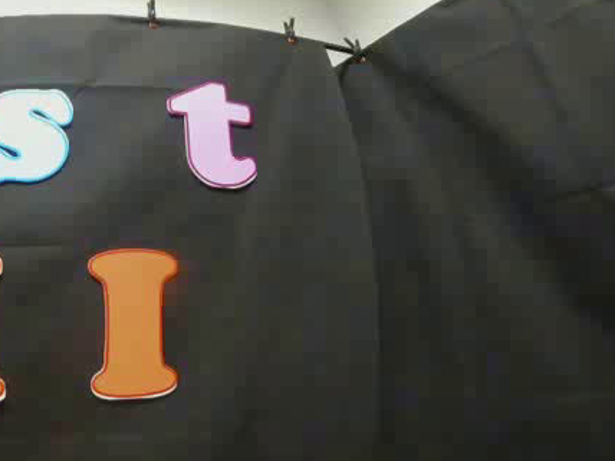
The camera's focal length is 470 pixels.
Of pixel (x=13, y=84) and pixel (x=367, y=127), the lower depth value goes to pixel (x=13, y=84).
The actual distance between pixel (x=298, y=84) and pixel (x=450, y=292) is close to 62.7cm.
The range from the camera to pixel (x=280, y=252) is 90.6cm.
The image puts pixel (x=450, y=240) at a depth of 90.0cm.
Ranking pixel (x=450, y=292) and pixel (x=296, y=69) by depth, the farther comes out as pixel (x=296, y=69).
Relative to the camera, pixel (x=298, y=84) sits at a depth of 107.7cm.
